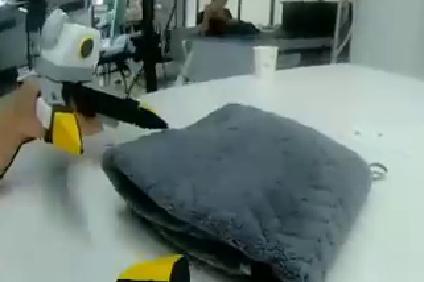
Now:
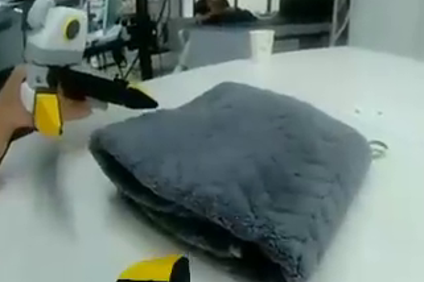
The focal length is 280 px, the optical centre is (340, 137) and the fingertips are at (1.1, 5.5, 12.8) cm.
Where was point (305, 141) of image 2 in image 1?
[310, 167]
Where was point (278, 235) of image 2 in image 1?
[287, 256]
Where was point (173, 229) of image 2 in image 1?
[185, 247]
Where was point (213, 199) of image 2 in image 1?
[227, 223]
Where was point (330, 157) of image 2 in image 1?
[334, 182]
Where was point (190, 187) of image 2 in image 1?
[206, 211]
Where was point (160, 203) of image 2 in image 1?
[173, 223]
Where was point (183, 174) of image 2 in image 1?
[198, 198]
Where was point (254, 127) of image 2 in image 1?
[260, 150]
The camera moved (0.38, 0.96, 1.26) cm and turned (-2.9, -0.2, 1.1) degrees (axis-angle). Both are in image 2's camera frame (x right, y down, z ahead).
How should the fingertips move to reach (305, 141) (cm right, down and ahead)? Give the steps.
Same point in image 1: (310, 167)
Lens distortion: small
Corrected for the turn = (310, 167) rotated by (2.9, 0.2, -1.1) degrees = (312, 153)
Parallax in y = 153 - 141 = 12 px
Pixels from centre = 153 - 137 = 16 px
Depth = (focal length * move down - pixels from centre * move ahead) / parallax = (280 * 0.96 - 16 * 1.26) / 12 = (268.8 - 20.16) / 12 = 248.64 / 12 = 20.7 cm
Right of the camera = (x - centre x) * depth / focal length = (305 - 340) * 20.7 / 280 = -2.6 cm
Down from the camera = (y - centre y) * depth / focal length = (141 - 137) * 20.7 / 280 = 0.3 cm
From the fingertips = (right, down, depth) - fingertips = (-2.6, 0.3, 20.7) - (1.1, 5.5, 12.8) = (-3.7, -5.2, 7.9) cm
Would the fingertips close on that exact spot? no
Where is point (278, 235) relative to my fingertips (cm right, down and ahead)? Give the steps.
Same point in image 1: (287, 256)
Lens distortion: large, but it mostly cancels out here
Corrected for the turn = (287, 256) rotated by (2.9, 0.2, -1.1) degrees = (291, 240)
Parallax in x = 291 - 278 = 13 px
Pixels from centre = 291 - 340 = -49 px
Depth = (focal length * move right - pixels from centre * move ahead) / parallax = (280 * 0.38 - (-49) * 1.26) / 13 = (106.4 - (-61.74)) / 13 = 168.14 / 13 = 12.9 cm
Right of the camera ≈ -3.0 cm
Down from the camera ≈ 4.8 cm
From the fingertips = (right, down, depth) - fingertips = (-3.0, 4.8, 12.9) - (1.1, 5.5, 12.8) = (-4.1, -0.7, 0.1) cm
Would the fingertips close on that exact spot? maybe
